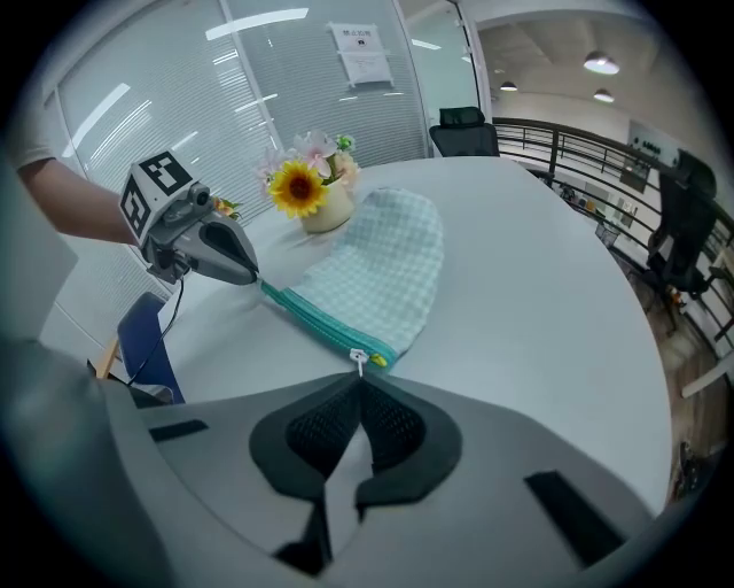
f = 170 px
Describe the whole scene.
Two hand-held grippers are working over a white table in an office, holding a pale green and white checkered item with a zipper along its teal edge. A pot of flowers, including a sunflower, sits on the table near a glass wall with blinds. To the right, there are black office chairs and a railing overlooking a lower level.
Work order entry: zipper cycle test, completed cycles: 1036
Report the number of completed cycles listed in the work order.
1036 cycles
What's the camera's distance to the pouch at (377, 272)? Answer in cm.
17cm
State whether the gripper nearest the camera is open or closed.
Closed at the tips
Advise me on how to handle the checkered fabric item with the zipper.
Hold one end of the zippered edge steady while pulling the zipper's tab gently along the track.
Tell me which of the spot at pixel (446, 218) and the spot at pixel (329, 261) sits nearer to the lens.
the spot at pixel (329, 261)
